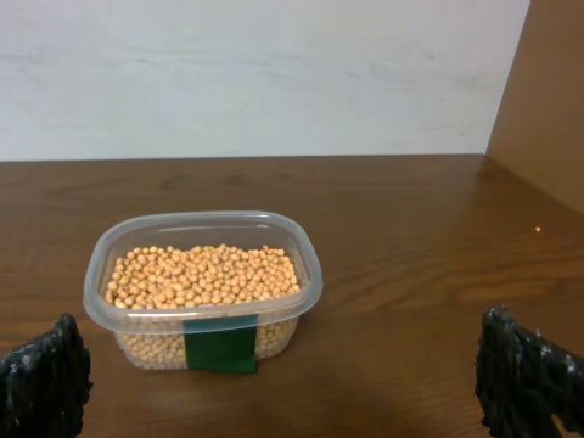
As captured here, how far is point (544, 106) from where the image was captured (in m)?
0.59

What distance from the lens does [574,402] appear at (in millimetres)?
70

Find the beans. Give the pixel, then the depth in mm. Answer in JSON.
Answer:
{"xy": [203, 274], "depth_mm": 279}

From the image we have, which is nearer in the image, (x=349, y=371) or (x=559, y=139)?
(x=349, y=371)

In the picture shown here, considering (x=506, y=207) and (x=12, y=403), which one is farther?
(x=506, y=207)

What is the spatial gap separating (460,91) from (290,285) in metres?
0.52

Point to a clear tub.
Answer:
[291,318]

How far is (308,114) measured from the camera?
0.60 metres

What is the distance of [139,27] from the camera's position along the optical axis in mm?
492

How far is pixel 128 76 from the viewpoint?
51.8cm

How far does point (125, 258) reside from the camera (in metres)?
0.29

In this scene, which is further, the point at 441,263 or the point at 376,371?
the point at 441,263

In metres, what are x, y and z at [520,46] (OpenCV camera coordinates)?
(0.355, -0.268, 0.624)

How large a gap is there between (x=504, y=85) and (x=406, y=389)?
1.872 ft

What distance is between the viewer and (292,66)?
22.12 inches

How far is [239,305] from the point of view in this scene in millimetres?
241

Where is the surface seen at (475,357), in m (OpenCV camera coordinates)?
(0.142, 0.107, 0.311)

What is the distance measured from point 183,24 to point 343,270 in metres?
0.38

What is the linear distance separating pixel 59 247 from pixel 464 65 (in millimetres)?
616
